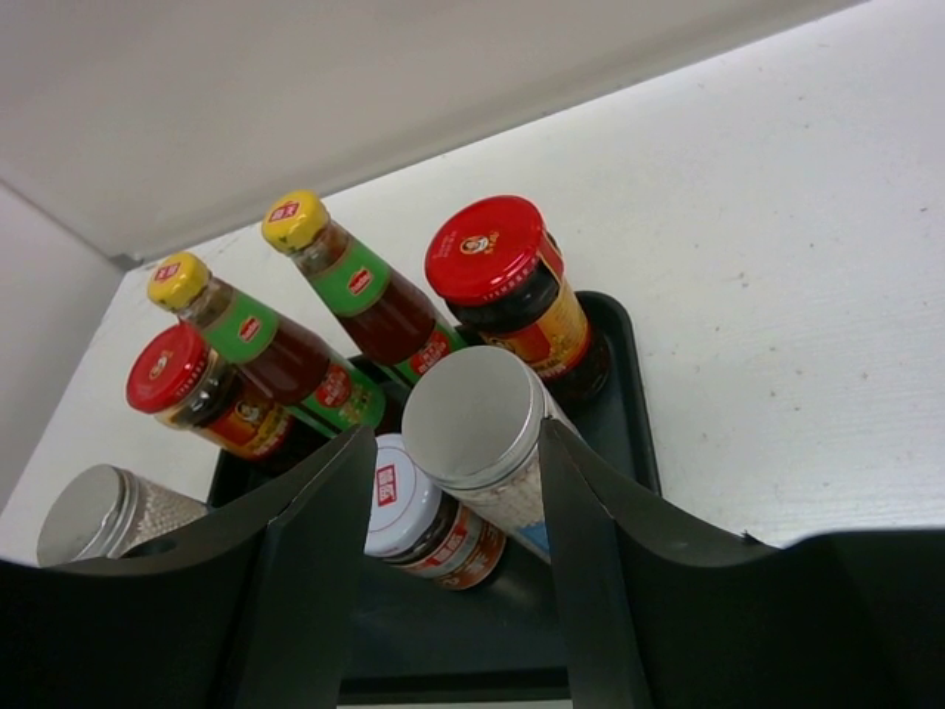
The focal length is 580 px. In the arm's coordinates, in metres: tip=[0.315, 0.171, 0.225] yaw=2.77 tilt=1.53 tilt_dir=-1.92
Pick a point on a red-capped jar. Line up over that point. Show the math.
Red-capped jar: pixel (493, 257)
Spot straight below the gripper: (650, 613)
Offset right in the picture ≈ -0.015 m
Offset up in the picture ≈ 0.136 m
Picture right, in the arm's axes = (cos(yaw), sin(yaw)) = (cos(2.77), sin(2.77)) = (-0.932, 0.363)
Picture up, in the arm's axes = (-sin(yaw), cos(yaw)) = (-0.363, -0.932)
Move = offset right × picture right + offset up × picture up = -0.015 × (-0.932, 0.363) + 0.136 × (-0.363, -0.932) = (-0.035, -0.132) m
Target = tip + move = (0.315, 0.171) + (-0.035, -0.132) = (0.280, 0.039) m
Distance to move = √((-0.035)² + (-0.132)²) = 0.137 m
Lined up before the move (within 0.02 m)? 0.137 ≥ 0.02, so no
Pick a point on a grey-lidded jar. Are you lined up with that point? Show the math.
Grey-lidded jar: pixel (110, 510)
Spot straight below the gripper: (650, 613)
Offset right in the picture ≈ -0.228 m
Offset up in the picture ≈ 0.043 m
Picture right, in the arm's axes = (cos(yaw), sin(yaw)) = (cos(2.77), sin(2.77)) = (-0.932, 0.363)
Picture up, in the arm's axes = (-sin(yaw), cos(yaw)) = (-0.363, -0.932)
Move = offset right × picture right + offset up × picture up = -0.228 × (-0.932, 0.363) + 0.043 × (-0.363, -0.932) = (0.197, -0.123) m
Target = tip + move = (0.315, 0.171) + (0.197, -0.123) = (0.512, 0.048) m
Distance to move = √(0.197² + (-0.123)²) = 0.232 m
Lined up (within 0.02 m)? 0.232 ≥ 0.02, so no
